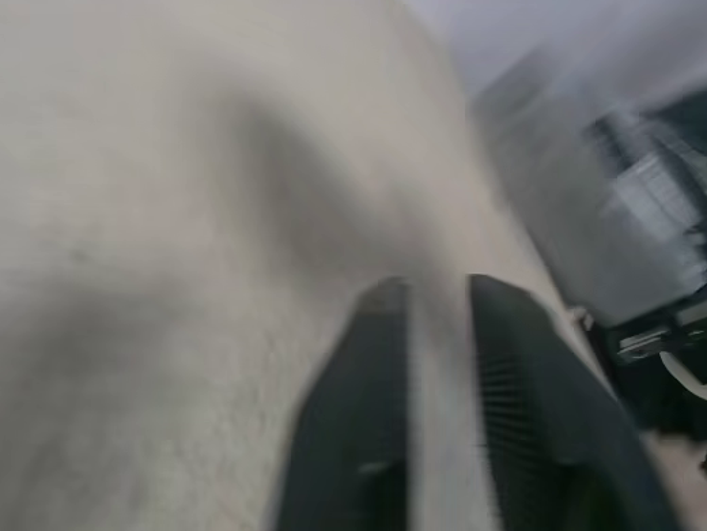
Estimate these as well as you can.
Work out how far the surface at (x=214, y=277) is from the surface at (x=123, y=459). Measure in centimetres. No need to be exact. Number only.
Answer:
7
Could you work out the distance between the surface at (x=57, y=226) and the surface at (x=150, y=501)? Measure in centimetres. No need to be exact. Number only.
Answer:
8
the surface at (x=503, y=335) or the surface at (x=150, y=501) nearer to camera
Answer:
surface at (x=503, y=335)
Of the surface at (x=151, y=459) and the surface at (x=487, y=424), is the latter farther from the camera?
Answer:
No
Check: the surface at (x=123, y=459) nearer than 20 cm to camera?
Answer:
Yes
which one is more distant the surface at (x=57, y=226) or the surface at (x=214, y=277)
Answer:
surface at (x=214, y=277)
